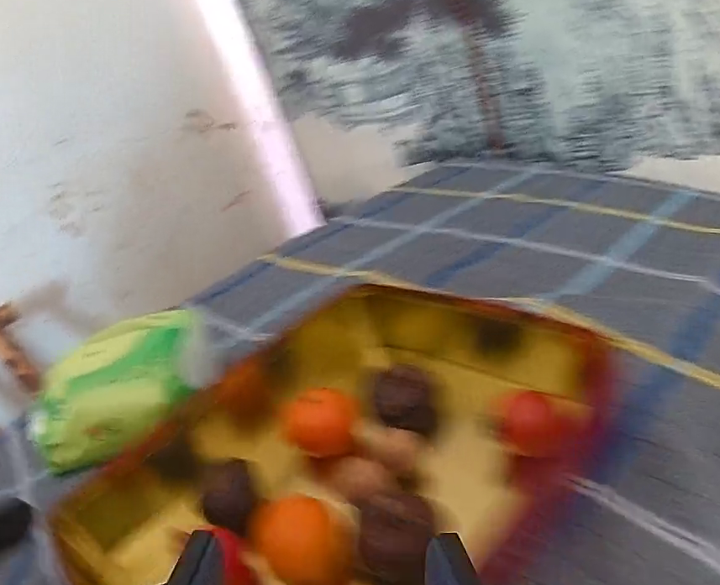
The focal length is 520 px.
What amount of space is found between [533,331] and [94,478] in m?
0.236

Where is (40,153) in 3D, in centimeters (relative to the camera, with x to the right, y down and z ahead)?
(-59.6, -30.3, 83.9)

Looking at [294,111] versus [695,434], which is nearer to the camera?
[695,434]

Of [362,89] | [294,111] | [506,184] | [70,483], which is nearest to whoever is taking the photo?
[70,483]

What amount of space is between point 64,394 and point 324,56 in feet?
2.613

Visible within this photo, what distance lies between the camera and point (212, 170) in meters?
1.089

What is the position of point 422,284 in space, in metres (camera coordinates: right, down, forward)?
(0.050, -0.007, 0.419)

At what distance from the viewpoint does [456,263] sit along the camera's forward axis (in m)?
0.444

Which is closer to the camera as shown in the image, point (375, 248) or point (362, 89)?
point (375, 248)

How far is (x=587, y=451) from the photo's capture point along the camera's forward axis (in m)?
0.195

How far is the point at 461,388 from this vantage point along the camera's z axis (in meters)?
0.290

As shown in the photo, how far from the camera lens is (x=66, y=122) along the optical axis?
0.863m

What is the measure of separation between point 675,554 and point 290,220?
1149 mm

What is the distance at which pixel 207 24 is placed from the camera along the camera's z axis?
1.013 meters

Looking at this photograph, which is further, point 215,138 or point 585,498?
point 215,138

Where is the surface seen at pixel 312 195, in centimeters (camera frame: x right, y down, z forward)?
(-10.2, -22.0, 115.2)

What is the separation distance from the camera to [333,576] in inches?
7.40

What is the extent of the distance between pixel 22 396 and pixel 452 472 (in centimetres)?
94.0

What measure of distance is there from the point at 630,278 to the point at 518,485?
0.712 ft

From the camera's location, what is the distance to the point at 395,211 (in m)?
0.622

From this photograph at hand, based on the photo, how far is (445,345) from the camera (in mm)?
308

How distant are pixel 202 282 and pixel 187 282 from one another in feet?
0.117

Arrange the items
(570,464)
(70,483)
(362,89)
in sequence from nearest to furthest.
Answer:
1. (570,464)
2. (70,483)
3. (362,89)
